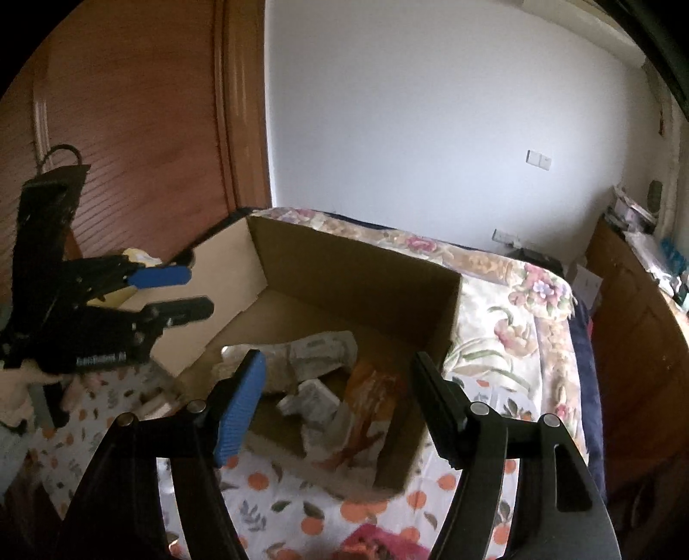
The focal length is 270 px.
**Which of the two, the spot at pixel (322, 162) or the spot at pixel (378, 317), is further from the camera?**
the spot at pixel (322, 162)

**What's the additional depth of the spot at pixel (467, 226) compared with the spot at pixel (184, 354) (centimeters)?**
137.1 cm

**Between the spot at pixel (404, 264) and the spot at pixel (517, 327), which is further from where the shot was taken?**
the spot at pixel (517, 327)

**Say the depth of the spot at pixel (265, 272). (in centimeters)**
41.1 cm

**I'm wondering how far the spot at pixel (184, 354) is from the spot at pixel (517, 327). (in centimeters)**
87.5 cm

